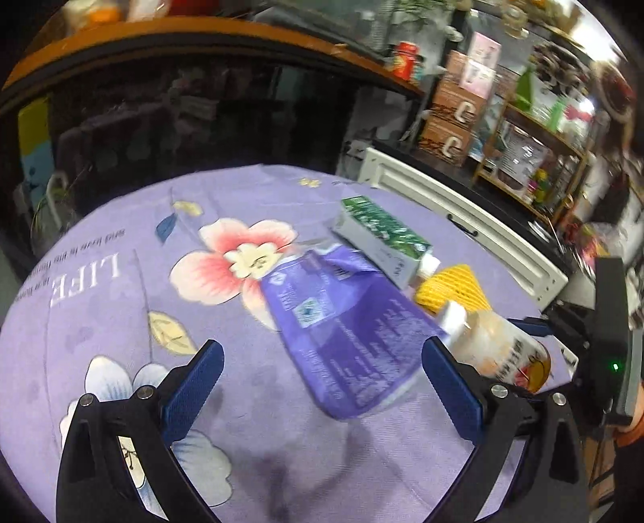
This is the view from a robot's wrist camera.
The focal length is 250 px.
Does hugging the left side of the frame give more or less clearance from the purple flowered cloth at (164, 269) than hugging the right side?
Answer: Less.
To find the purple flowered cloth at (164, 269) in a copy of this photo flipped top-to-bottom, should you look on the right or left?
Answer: Left.
